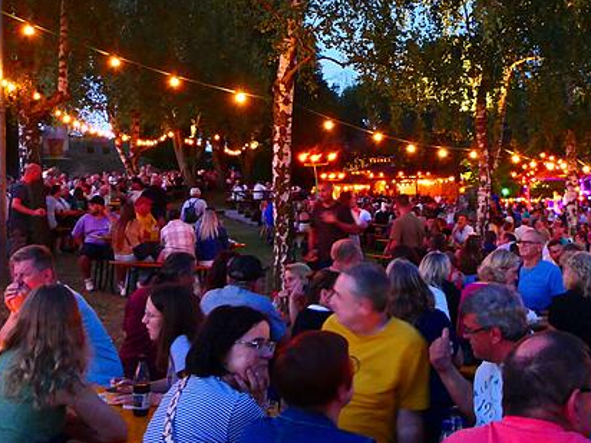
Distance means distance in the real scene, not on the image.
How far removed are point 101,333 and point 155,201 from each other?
893 centimetres

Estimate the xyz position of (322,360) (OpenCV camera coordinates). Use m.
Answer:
(0.08, 0.41, 2.65)

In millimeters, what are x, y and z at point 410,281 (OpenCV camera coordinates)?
(610, 319, 4661)

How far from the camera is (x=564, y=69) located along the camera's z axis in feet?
50.3

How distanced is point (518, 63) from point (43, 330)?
1420 cm

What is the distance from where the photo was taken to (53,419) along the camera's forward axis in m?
3.61

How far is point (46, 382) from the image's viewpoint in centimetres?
353

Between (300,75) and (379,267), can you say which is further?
(300,75)

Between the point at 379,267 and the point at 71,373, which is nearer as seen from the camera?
the point at 71,373

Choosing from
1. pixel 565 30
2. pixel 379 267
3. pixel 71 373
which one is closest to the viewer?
pixel 71 373

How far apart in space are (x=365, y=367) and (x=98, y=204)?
10426 millimetres

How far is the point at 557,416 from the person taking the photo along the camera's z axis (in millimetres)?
2234

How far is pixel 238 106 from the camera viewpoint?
1288 inches

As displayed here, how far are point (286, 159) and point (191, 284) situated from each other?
5.96 meters

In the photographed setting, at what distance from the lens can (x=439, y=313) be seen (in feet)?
15.0

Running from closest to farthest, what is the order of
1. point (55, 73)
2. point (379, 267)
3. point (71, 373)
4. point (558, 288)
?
point (71, 373) < point (379, 267) < point (558, 288) < point (55, 73)

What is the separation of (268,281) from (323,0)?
4.35 m

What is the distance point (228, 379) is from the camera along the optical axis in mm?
3204

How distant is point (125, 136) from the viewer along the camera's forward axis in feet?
131

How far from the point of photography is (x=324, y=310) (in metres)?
4.99

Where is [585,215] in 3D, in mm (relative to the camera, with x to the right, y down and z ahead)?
(6445, -115, 19154)

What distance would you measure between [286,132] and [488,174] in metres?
5.90
